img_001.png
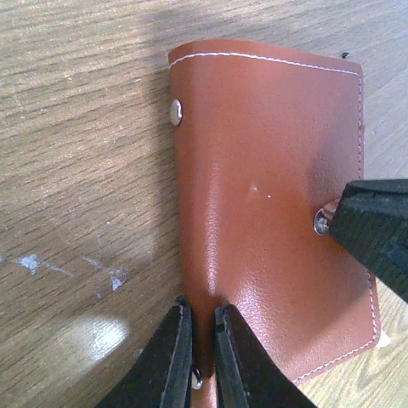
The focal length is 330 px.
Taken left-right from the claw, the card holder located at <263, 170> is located 0.7 inches right.
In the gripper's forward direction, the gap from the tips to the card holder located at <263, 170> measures 0.7 inches.
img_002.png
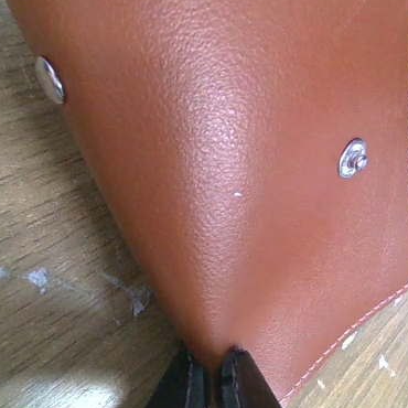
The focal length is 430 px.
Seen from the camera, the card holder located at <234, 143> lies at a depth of 2.9 inches.
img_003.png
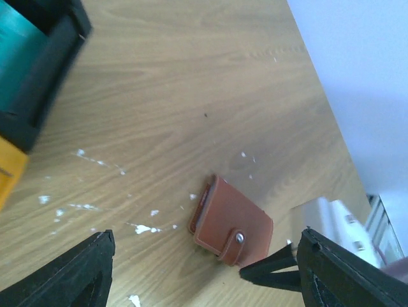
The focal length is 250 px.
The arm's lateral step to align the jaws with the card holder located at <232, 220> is 1.3 inches right.
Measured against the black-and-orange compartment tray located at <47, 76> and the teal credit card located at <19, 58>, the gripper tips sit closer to the black-and-orange compartment tray.
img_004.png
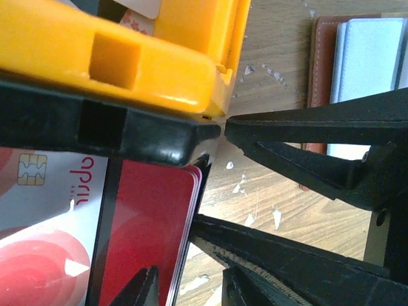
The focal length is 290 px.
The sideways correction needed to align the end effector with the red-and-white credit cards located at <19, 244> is 2.5 inches left.
